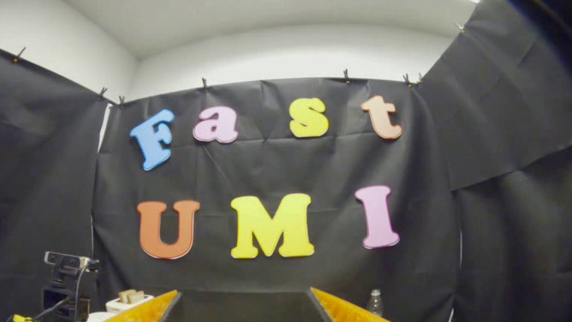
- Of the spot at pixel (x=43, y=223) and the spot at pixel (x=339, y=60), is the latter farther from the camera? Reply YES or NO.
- YES.
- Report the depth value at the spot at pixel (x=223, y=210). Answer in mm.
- 1020 mm.
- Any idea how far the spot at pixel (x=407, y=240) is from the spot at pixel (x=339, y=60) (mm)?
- 1729 mm.
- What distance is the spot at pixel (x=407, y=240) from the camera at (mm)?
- 929 mm.
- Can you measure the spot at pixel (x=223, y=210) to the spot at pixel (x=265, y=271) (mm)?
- 359 mm.
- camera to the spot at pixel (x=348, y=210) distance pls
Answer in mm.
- 1014 mm.
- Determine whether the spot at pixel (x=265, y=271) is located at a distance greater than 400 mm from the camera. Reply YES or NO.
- YES.
